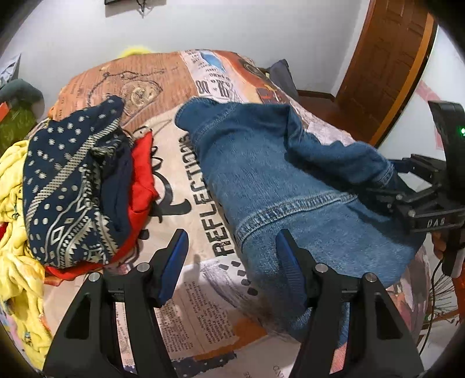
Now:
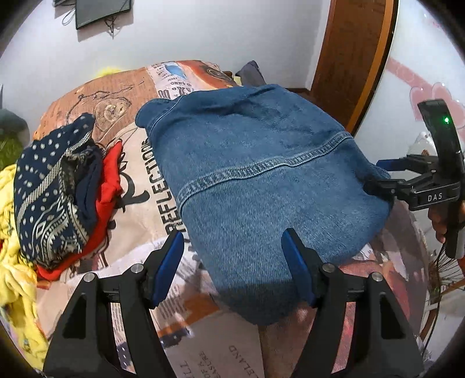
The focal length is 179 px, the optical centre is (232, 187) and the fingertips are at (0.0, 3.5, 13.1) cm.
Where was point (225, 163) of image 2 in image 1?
[292, 191]
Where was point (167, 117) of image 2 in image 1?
[219, 126]
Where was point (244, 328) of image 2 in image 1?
[289, 349]
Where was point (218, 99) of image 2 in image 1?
[275, 117]
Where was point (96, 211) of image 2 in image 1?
[129, 221]
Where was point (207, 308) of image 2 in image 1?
[255, 332]
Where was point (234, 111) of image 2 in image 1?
[289, 134]
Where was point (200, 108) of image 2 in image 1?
[257, 123]
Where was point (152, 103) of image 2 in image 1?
[197, 103]
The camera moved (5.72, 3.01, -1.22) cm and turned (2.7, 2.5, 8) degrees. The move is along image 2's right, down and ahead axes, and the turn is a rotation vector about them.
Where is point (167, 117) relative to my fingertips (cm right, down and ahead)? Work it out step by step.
Match in image 1: (219, 126)
Lens distortion: too large to triangulate
Depth: about 21.3 cm
Right of the camera: about -8.7 cm
Down from the camera: about -9.3 cm
Offset = (right, down, depth) - fingertips = (-8.7, -9.3, 21.3) - (0.0, 3.5, 13.1) = (-8.7, -12.8, 8.2) cm
Is that point where the fingertips would close? no
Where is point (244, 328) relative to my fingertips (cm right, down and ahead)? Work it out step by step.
Match in image 1: (289, 349)
Lens distortion: too large to triangulate
Depth: about 11.4 cm
Right of the camera: about 1.0 cm
Down from the camera: about 11.6 cm
Offset = (right, down, depth) - fingertips = (1.0, 11.6, 11.4) - (0.0, 3.5, 13.1) = (1.0, 8.1, -1.7) cm
Is that point where the fingertips would close? no
